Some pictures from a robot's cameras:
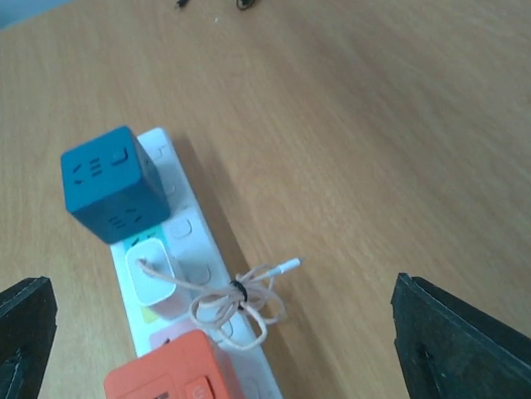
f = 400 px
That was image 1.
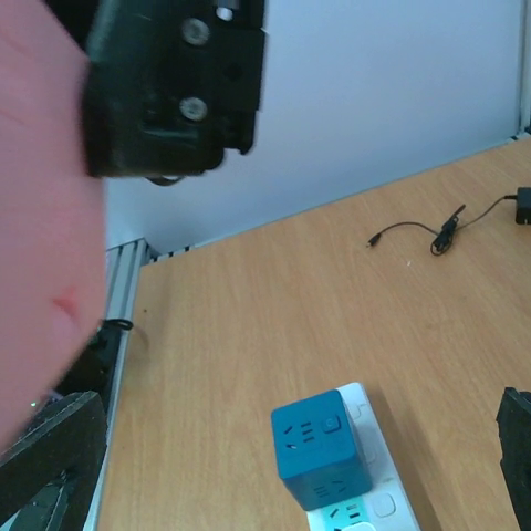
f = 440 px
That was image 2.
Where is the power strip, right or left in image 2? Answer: right
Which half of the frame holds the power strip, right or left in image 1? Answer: left
